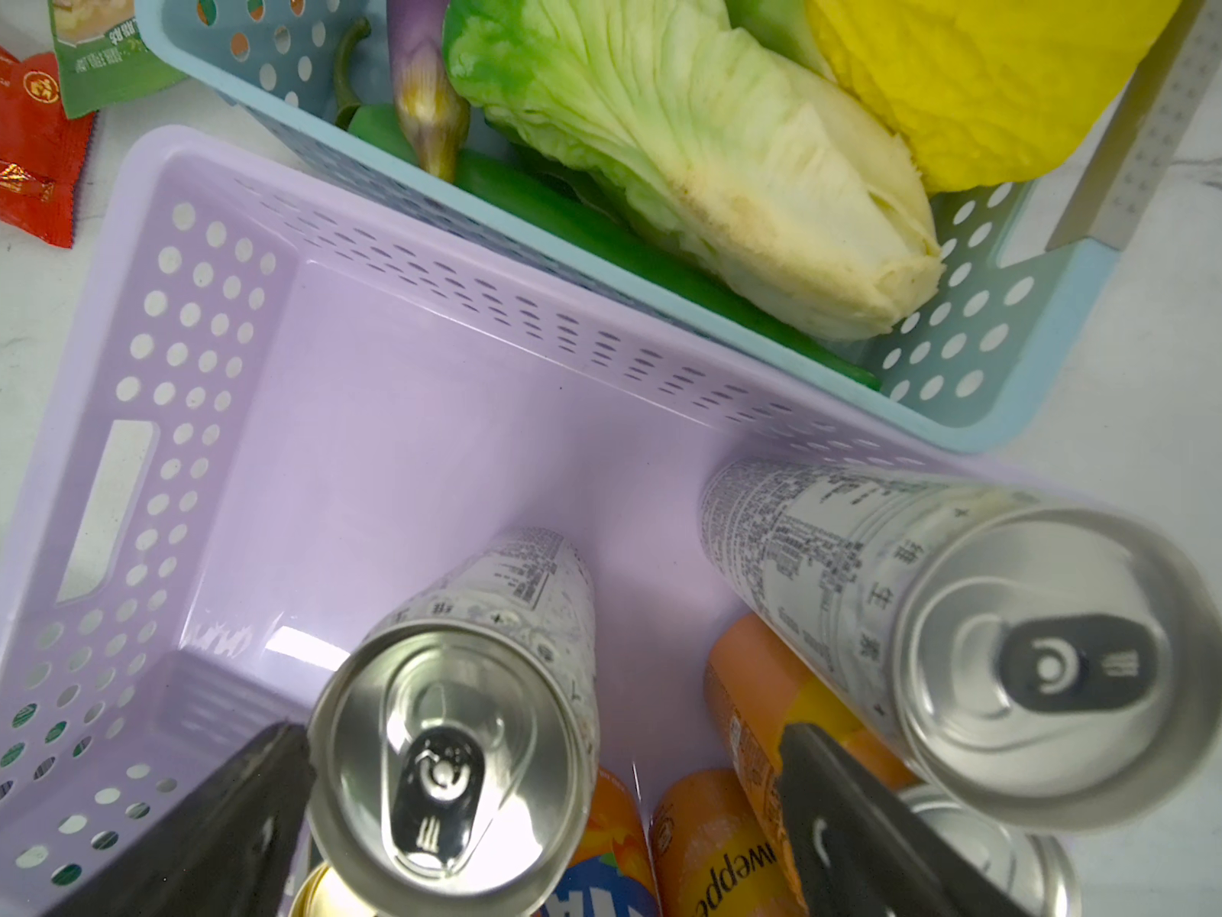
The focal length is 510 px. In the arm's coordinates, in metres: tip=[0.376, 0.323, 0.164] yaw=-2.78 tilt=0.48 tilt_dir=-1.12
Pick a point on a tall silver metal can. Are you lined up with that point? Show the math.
Tall silver metal can: at (457, 762)
Spot straight below the gripper: (549, 749)
Gap right in the image ≈ -0.017 m
Gap up in the image ≈ -0.002 m
Image right, in the arm's axes = (cos(yaw), sin(yaw)) = (cos(-2.78), sin(-2.78)) = (-0.935, -0.354)
Image up, in the arm's axes = (-sin(yaw), cos(yaw)) = (0.354, -0.935)
Move = gap right * image right + gap up * image up = -0.017 * (-0.935, -0.354) + (-0.002) * (0.354, -0.935) = (0.015, 0.008) m
New position = tip + move = (0.376, 0.323) + (0.015, 0.008) = (0.391, 0.331) m
Length of the move = sqrt(0.015^2 + 0.008^2) = 0.017 m
Lined up (within 0.02 m)? 0.017 < 0.02, so yes
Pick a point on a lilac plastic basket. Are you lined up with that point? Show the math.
Lilac plastic basket: at (148, 445)
Spot straight below the gripper: (549, 749)
Gap right in the image ≈ -0.163 m
Gap up in the image ≈ 0.056 m
Image right, in the arm's axes = (cos(yaw), sin(yaw)) = (cos(-2.78), sin(-2.78)) = (-0.935, -0.354)
Image up, in the arm's axes = (-sin(yaw), cos(yaw)) = (0.354, -0.935)
Move = gap right * image right + gap up * image up = -0.163 * (-0.935, -0.354) + 0.056 * (0.354, -0.935) = (0.172, 0.005) m
New position = tip + move = (0.376, 0.323) + (0.172, 0.005) = (0.548, 0.328) m
Length of the move = sqrt(0.172^2 + 0.005^2) = 0.172 m
Lined up (within 0.02 m)? 0.172 >= 0.02, so no
